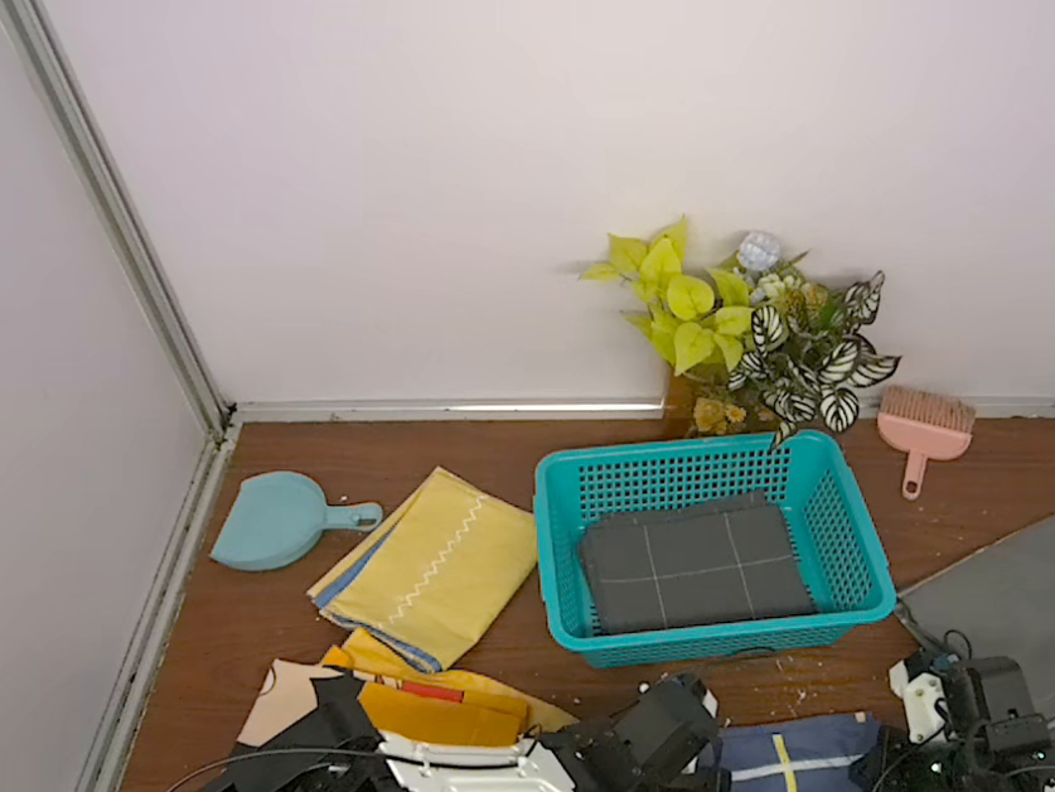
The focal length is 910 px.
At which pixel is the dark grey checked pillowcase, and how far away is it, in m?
(727, 558), 1.067 m
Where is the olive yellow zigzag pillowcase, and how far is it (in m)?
(424, 580), 1.050 m
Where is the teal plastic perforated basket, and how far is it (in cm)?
(758, 541), 107.5 cm
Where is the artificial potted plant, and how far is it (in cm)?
(732, 372), 93.2 cm
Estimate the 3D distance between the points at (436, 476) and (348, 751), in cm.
67.5
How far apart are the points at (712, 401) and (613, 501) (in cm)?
16.6
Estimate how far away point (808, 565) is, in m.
1.066
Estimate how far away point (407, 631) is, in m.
1.000
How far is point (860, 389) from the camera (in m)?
0.966
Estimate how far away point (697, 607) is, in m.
1.017
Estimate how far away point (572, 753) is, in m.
0.685
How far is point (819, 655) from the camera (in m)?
0.996
